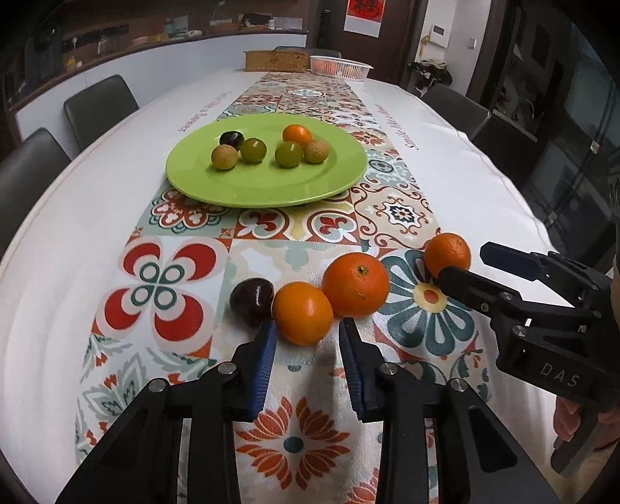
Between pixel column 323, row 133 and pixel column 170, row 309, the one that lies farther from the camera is pixel column 323, row 133.
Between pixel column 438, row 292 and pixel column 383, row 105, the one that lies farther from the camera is pixel column 383, row 105.
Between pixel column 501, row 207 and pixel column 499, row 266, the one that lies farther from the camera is pixel column 501, row 207.
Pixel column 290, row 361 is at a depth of 5.0 inches.
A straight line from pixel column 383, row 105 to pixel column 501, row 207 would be 16.0 inches long.
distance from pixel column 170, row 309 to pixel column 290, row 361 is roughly 3.3 inches
